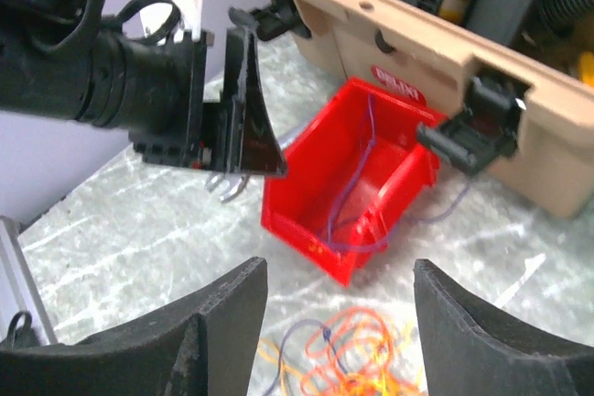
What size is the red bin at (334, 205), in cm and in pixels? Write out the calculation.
Physical size ≈ 18.4 cm
Edge pixels: (296, 249), (410, 100)
Apparent size = √((410 − 296)² + (249 − 100)²) = 188 px
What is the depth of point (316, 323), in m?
0.390
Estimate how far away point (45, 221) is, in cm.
54.1
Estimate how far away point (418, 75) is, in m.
0.371
